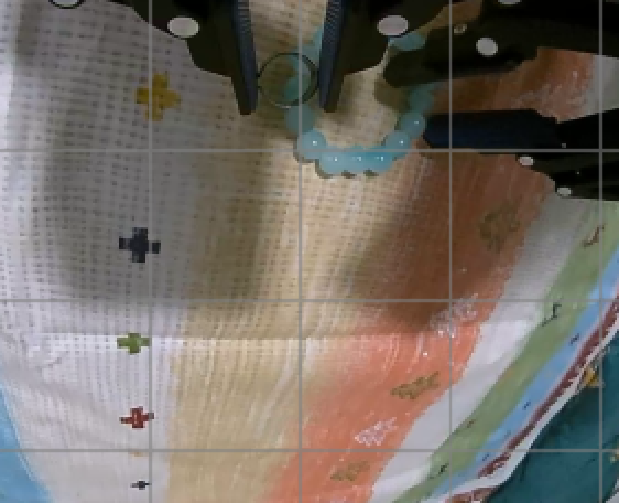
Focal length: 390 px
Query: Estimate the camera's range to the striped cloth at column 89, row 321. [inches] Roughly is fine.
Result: 6
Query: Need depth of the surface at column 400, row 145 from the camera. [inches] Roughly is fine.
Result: 6
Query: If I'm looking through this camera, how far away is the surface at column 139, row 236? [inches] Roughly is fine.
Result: 6
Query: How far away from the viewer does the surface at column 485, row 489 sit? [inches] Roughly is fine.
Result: 24
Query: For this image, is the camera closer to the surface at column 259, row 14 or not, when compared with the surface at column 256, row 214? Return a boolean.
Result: True
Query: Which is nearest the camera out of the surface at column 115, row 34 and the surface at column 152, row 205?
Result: surface at column 115, row 34
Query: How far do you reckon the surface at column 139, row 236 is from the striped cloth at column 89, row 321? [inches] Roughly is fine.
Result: 2
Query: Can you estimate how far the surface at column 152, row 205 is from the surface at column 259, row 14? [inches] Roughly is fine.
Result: 3
